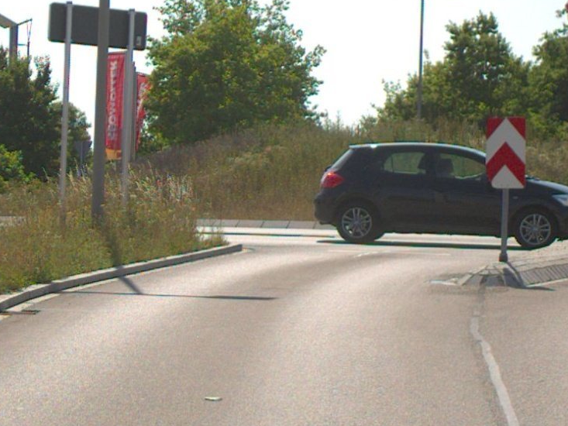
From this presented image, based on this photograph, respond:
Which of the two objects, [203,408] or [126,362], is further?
[126,362]

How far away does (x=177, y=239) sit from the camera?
1210 inches

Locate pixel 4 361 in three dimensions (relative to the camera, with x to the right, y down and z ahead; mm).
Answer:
(-1842, 972, 17427)

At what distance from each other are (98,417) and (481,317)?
8397mm

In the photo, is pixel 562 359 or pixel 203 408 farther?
pixel 562 359

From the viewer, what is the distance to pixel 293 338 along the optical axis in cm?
1953

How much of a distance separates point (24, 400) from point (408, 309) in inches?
341

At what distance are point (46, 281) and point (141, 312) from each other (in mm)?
1945

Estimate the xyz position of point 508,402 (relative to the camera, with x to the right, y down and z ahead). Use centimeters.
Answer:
(127, 107, 1520)

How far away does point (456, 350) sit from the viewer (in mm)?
18801

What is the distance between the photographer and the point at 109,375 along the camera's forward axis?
16682mm

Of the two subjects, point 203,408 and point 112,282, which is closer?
point 203,408

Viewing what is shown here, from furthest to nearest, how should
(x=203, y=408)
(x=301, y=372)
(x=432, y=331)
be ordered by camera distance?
(x=432, y=331) > (x=301, y=372) > (x=203, y=408)

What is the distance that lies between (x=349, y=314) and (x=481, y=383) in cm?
615

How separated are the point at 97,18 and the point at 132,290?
9.69 meters

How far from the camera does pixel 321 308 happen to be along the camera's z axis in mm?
23091

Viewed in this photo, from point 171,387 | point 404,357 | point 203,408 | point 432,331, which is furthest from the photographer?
point 432,331

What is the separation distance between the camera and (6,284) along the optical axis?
74.3 feet

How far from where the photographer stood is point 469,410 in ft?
48.6

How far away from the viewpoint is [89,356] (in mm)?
17778

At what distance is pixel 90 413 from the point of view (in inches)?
568

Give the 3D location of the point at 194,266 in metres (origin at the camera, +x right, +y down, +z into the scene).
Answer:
(-0.98, 0.58, 29.16)

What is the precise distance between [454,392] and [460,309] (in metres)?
7.58
